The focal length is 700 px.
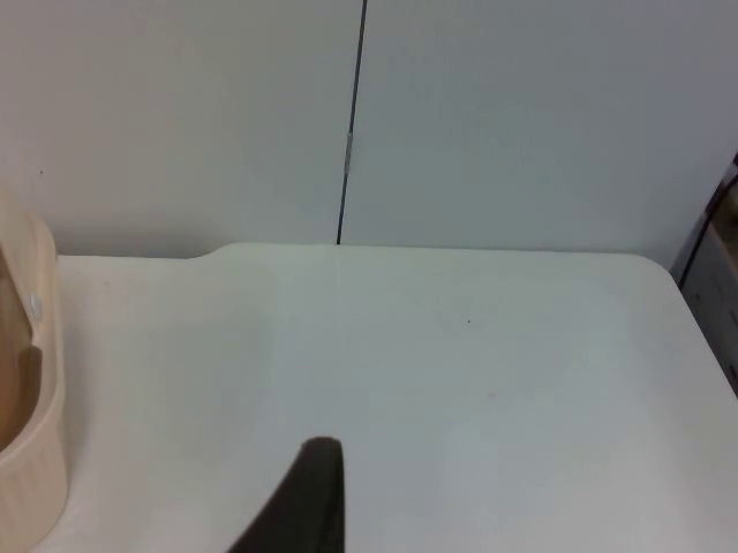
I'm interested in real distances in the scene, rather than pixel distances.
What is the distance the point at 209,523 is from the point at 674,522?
0.37 m

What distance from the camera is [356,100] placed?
64.6 cm

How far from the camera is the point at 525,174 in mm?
729

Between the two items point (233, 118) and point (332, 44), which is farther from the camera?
point (233, 118)

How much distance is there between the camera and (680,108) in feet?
2.24

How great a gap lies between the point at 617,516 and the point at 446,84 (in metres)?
0.40

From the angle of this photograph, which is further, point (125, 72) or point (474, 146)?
point (474, 146)

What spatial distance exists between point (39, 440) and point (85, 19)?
344 millimetres

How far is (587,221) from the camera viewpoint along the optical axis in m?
0.79

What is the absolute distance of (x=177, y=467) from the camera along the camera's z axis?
565 millimetres

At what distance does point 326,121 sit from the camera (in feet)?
2.17

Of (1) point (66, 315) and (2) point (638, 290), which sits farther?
(2) point (638, 290)

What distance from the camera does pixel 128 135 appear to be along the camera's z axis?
2.164ft

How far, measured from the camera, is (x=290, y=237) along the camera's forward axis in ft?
2.53

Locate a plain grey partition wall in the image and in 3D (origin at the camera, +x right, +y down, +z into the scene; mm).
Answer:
[519,115], at (144, -173, 672)

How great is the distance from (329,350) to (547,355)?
0.22 meters

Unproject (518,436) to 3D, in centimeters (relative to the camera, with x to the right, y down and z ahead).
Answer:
(13.3, 12.4, 62.4)

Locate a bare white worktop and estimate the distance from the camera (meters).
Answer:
(461, 369), 0.674 meters

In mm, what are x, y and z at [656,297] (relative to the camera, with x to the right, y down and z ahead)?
(320, 1, 784)
